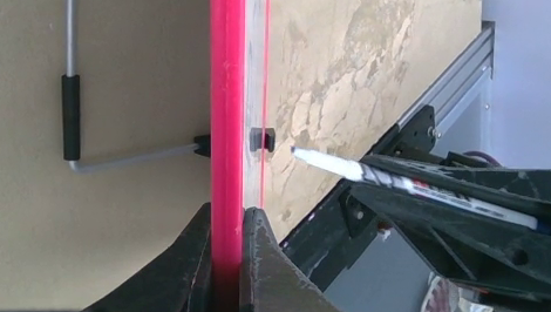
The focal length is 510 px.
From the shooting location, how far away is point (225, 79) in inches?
3.53

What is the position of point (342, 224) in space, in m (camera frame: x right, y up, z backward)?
(0.077, -0.078, -0.588)

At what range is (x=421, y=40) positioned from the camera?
0.613m

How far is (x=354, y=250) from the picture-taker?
0.626 meters

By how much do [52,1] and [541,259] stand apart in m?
0.278

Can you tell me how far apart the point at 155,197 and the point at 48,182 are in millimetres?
85

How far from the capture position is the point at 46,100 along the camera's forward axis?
289 mm

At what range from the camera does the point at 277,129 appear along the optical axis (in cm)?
45.8

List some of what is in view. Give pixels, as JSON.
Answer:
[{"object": "thin wire stand", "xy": [69, 97]}]

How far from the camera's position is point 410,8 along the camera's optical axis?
574mm

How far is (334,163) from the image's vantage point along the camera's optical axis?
0.262 metres

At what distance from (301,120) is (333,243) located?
0.175 meters

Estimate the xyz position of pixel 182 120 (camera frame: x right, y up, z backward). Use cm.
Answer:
(-6.9, 2.7, -37.0)

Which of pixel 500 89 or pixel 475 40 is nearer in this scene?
pixel 475 40

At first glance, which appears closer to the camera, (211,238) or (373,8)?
(211,238)

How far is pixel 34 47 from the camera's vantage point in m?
0.274

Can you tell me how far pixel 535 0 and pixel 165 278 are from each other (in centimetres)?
74.6

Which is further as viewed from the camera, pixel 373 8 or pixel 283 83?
pixel 373 8
